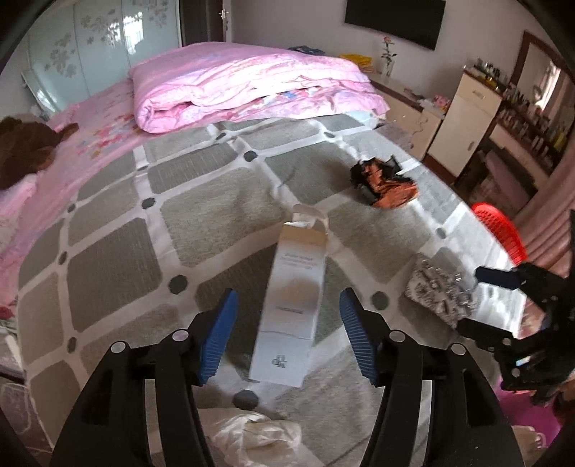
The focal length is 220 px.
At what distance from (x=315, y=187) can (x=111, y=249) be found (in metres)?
0.22

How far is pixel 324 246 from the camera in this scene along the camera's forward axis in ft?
0.49

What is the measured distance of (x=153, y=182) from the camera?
21.5 centimetres

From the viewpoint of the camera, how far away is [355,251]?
18.7 centimetres

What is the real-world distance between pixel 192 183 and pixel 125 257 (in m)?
0.10

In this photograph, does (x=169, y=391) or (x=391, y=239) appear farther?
(x=391, y=239)

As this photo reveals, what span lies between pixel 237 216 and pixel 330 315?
0.382ft

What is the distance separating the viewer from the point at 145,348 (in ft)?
0.22

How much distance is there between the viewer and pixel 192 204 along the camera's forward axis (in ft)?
0.66

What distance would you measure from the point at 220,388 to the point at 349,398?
8.8 centimetres

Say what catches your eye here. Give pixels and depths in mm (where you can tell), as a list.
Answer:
- blister pack [440, 289]: 172 mm
- grey checked blanket [115, 287]: 145 mm
- red mesh basket [501, 230]
- crumpled white tissue [252, 437]
- long white carton [293, 305]: 127 mm
- folded pink quilt [244, 83]: 582 mm

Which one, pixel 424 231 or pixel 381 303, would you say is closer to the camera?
pixel 381 303

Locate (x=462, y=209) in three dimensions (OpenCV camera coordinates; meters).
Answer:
(0.249, -0.042, 0.241)

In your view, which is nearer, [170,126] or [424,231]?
[424,231]

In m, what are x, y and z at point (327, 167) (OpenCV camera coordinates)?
(0.047, -0.083, 0.246)

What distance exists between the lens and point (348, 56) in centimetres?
132.5

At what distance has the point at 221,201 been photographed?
0.20 metres
